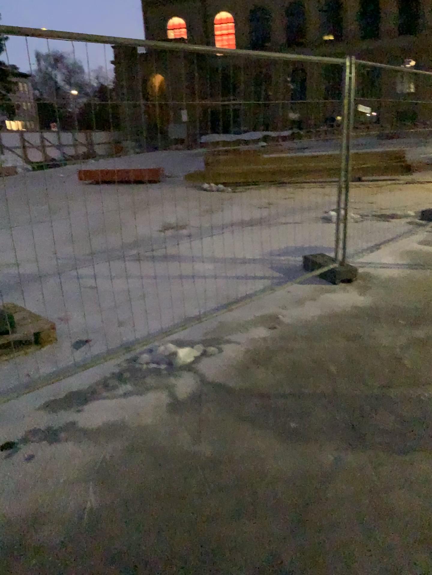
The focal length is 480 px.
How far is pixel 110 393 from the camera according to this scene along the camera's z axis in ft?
9.34

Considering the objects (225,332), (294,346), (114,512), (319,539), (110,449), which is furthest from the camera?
(225,332)

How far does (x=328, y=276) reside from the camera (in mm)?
4484

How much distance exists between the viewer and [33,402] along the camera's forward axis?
109 inches

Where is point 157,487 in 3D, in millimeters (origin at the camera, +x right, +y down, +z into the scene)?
(-248, 890, 2061)

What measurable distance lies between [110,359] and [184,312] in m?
0.95

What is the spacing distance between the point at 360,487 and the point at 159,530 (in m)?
0.84

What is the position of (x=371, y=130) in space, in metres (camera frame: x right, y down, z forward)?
(1.49, -1.44, 4.56)

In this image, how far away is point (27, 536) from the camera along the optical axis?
6.05ft

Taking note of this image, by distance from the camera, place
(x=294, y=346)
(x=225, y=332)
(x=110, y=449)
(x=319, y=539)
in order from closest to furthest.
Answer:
(x=319, y=539), (x=110, y=449), (x=294, y=346), (x=225, y=332)

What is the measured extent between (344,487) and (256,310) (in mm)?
2074

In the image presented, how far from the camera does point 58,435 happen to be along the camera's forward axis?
2453 millimetres

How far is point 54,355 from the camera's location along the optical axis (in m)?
3.25

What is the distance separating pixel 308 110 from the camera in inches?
149

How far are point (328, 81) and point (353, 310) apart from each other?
6.14ft

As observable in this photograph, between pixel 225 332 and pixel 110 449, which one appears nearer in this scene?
pixel 110 449

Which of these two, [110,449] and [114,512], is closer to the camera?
[114,512]

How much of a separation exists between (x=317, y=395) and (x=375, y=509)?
0.86 metres

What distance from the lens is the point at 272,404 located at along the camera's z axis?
8.68 feet

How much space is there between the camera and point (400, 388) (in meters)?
2.73

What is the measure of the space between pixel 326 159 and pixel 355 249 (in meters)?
1.07

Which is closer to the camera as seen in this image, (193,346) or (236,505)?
(236,505)

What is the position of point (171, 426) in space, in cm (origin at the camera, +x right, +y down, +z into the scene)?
(-23, 76, 248)
